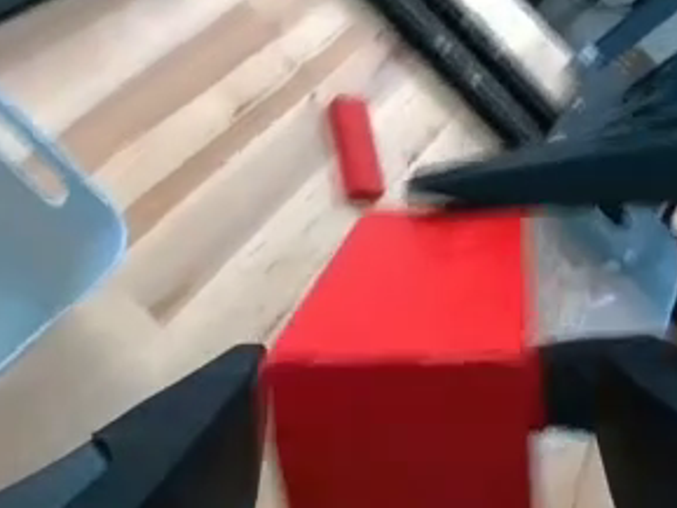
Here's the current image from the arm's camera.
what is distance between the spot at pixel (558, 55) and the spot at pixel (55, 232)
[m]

~0.537 m.

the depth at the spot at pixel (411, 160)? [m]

~0.564 m.

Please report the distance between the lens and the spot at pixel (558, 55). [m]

~0.726 m.

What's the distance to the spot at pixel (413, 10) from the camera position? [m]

~0.618 m.

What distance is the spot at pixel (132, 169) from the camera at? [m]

~0.440 m.

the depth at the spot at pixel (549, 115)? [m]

~0.650 m.

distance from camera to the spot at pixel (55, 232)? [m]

~0.358 m.

